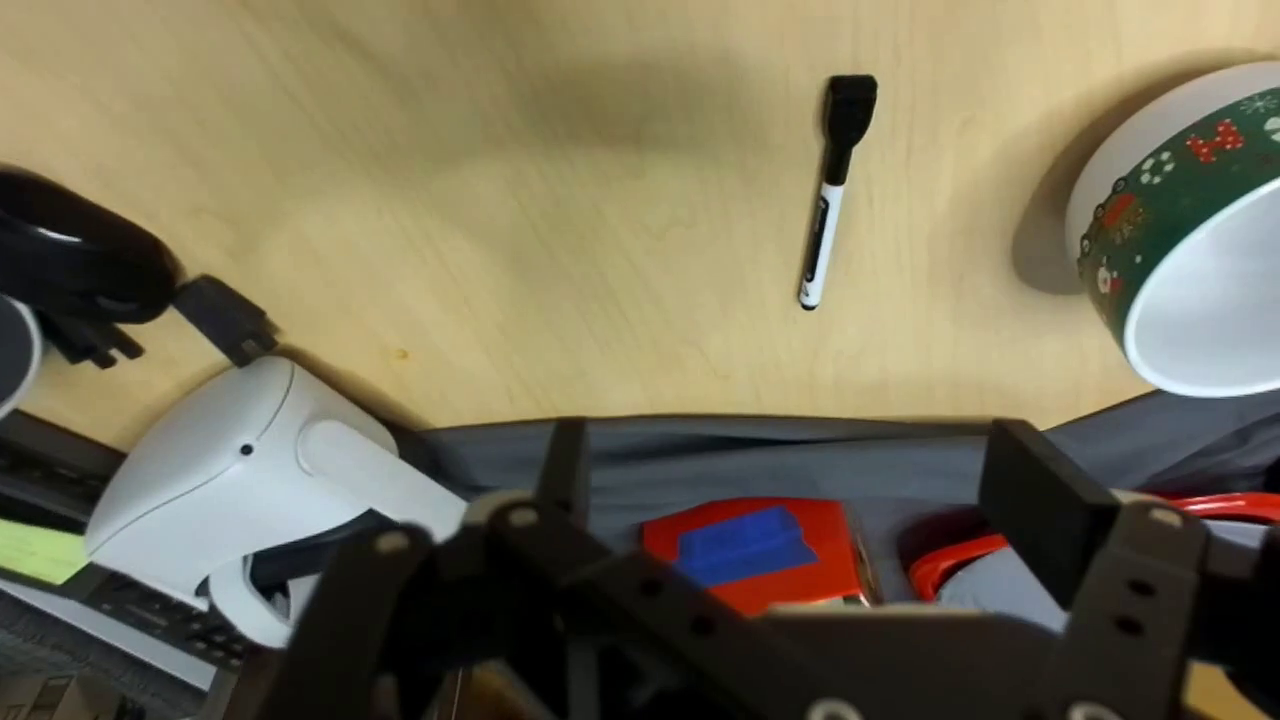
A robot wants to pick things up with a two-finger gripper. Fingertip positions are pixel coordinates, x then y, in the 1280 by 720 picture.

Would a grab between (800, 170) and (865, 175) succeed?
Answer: Yes

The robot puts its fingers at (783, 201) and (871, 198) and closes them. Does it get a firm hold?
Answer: Yes

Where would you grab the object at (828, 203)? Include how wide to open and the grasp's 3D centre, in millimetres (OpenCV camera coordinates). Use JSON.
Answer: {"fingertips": [[793, 201], [861, 198]], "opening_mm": 32, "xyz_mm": [84, -76, 342]}

